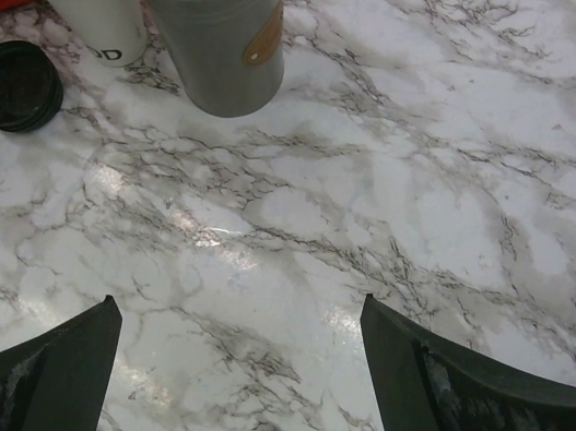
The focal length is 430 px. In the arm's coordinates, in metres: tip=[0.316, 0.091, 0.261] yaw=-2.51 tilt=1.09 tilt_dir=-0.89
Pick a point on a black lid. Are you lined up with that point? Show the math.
Black lid: at (14, 84)
Spot straight below the gripper: (274, 335)
Offset right in the picture: about -0.266 m
Offset up in the picture: about 0.260 m
Picture right, in the arm's axes = (cos(yaw), sin(yaw)) = (cos(-2.51), sin(-2.51)) = (-0.807, -0.590)
Picture up, in the arm's axes = (-sin(yaw), cos(yaw)) = (0.590, -0.807)
Move = offset right * picture right + offset up * picture up = -0.266 * (-0.807, -0.590) + 0.260 * (0.590, -0.807) = (0.368, -0.053) m
Goal = tip + move = (0.316, 0.091) + (0.368, -0.053) = (0.684, 0.038) m
Distance to move = sqrt(0.368^2 + (-0.053)^2) = 0.372 m
Lined up (within 0.02 m)? 0.372 >= 0.02, so no
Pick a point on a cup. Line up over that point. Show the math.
Cup: at (106, 20)
Spot straight below the gripper: (274, 335)
Offset right in the picture: about -0.137 m
Offset up in the picture: about 0.270 m
Picture right, in the arm's axes = (cos(yaw), sin(yaw)) = (cos(-2.51), sin(-2.51)) = (-0.807, -0.590)
Picture up, in the arm's axes = (-sin(yaw), cos(yaw)) = (0.590, -0.807)
Move = offset right * picture right + offset up * picture up = -0.137 * (-0.807, -0.590) + 0.270 * (0.590, -0.807) = (0.270, -0.137) m
Goal = tip + move = (0.316, 0.091) + (0.270, -0.137) = (0.586, -0.046) m
Distance to move = sqrt(0.270^2 + (-0.137)^2) = 0.303 m
Lined up before moving (within 0.02 m)? 0.303 >= 0.02, so no
